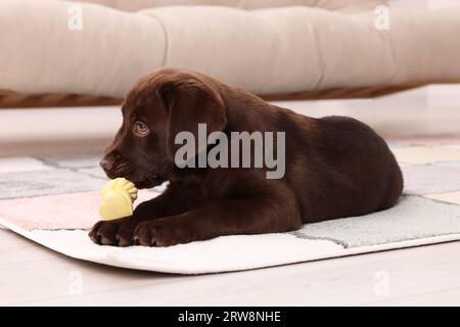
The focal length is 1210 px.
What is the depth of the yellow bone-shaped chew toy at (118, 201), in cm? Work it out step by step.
Edge pixels: (117, 178), (117, 219)
True size: about 5.1 cm
Apparent size = 219 - 178 = 41 px
Depth = focal length * true size / apparent size = 1210 * 5.1 / 41 = 150.5 cm
